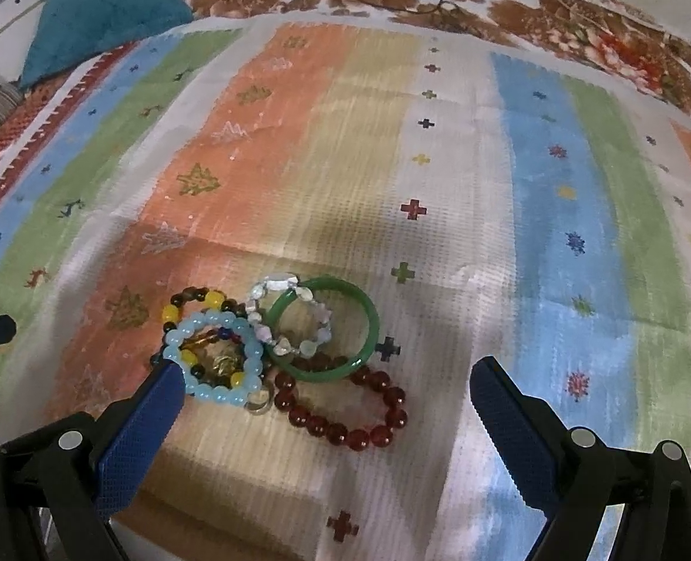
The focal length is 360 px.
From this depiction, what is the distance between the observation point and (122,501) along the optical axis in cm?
6.2

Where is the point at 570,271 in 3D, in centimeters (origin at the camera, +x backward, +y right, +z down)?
(-24.4, 17.7, -0.6)

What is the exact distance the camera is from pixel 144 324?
0.233 metres

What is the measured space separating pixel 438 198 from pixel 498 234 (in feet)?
0.188

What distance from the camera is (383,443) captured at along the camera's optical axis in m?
0.195

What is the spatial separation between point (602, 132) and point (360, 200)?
0.332m

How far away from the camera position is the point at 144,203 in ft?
0.944

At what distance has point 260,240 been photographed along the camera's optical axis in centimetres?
26.8

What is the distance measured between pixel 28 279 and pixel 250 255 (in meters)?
0.241

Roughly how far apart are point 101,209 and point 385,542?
36.0 centimetres

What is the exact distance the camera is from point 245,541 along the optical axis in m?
0.167

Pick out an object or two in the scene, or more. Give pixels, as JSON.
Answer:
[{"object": "blue bracelet", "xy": [192, 334]}, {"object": "green bangle", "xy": [373, 322]}]

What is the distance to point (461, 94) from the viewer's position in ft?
1.164

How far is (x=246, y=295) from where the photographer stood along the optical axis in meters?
0.247

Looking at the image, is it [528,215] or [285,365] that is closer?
[285,365]

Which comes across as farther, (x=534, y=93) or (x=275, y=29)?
(x=275, y=29)

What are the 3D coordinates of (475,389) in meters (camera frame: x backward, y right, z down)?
(-0.111, 0.043, 0.036)

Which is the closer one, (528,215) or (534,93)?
(528,215)
